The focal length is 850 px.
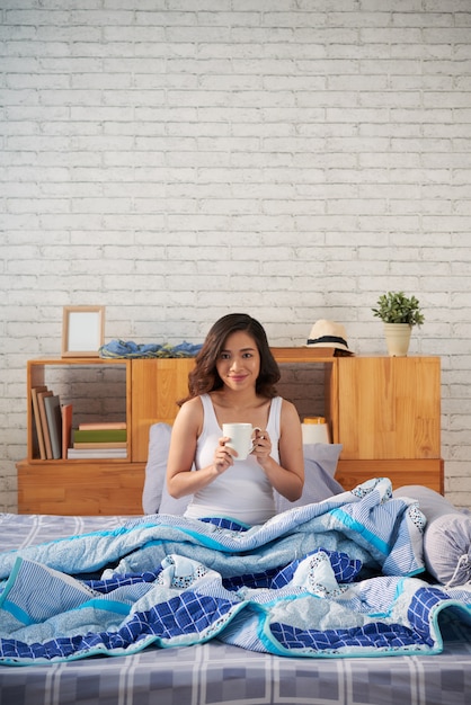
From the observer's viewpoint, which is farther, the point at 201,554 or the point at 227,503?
the point at 227,503

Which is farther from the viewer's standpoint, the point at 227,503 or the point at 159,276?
the point at 159,276

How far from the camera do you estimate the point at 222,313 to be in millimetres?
4125

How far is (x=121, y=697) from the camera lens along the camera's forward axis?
1.43 m

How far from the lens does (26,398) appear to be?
4.10m

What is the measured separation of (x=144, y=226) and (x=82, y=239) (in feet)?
0.99

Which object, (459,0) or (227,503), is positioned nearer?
(227,503)

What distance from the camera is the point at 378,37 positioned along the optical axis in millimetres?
4137

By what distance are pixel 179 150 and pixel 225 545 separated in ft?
8.50

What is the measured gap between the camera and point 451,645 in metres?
1.58

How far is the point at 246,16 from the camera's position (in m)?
4.11

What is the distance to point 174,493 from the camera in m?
2.51

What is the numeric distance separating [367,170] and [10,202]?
1723 millimetres

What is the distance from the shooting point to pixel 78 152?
4102 mm

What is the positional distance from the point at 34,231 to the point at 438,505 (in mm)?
2543

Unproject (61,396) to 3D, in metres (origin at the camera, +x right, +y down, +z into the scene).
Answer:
(-0.83, 0.21, 4.09)

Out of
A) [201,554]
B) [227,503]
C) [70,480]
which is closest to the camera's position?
[201,554]

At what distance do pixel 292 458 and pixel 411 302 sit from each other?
1.45 meters

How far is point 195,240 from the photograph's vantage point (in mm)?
4117

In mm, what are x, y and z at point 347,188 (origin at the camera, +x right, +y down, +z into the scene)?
(542, -793, 4137)

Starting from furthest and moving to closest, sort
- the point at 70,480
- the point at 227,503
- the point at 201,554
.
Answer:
the point at 70,480 > the point at 227,503 > the point at 201,554

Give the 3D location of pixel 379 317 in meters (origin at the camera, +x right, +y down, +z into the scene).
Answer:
(0.67, -0.17, 4.02)

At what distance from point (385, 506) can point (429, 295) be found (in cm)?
226
